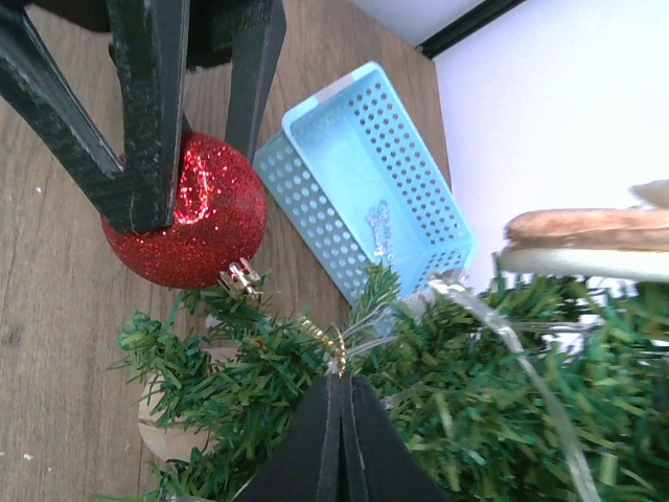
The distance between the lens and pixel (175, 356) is 15.2 centimetres.
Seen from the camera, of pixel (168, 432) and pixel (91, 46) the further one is pixel (91, 46).
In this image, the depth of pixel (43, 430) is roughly 27.9 centimetres.
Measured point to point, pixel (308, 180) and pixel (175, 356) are 28.2 centimetres apart.
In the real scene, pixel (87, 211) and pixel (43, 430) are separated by 16.3 centimetres, point to point.
